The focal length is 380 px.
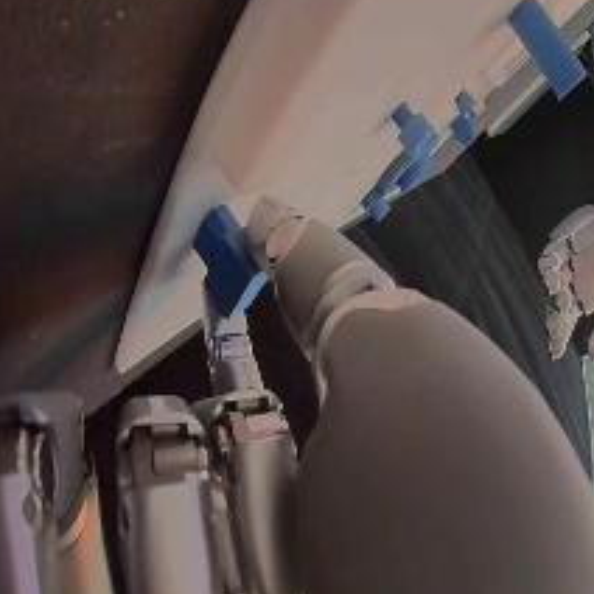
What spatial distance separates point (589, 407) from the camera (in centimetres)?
208.8

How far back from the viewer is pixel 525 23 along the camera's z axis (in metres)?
0.130

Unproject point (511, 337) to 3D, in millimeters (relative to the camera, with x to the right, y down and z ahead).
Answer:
(863, 114, 1370)

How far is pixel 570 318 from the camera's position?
33.1 cm

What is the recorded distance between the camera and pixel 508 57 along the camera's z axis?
226 mm

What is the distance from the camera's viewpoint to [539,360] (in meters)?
1.561

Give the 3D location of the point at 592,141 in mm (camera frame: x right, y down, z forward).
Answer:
(1827, -853, 1885)

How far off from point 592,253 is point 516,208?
8.121ft

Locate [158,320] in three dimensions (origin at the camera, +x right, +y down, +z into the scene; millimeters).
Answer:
(-66, 8, 174)

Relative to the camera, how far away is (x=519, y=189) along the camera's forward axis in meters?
2.338

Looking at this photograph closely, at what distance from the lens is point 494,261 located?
164.3cm

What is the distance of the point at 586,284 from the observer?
0.322 meters

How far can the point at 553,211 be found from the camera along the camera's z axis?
7.263ft
